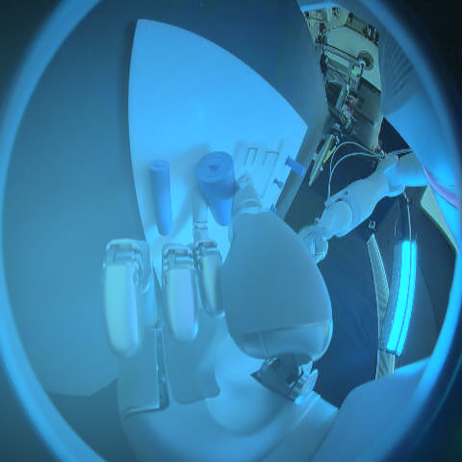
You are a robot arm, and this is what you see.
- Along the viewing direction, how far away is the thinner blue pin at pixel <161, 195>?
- about 8.1 cm
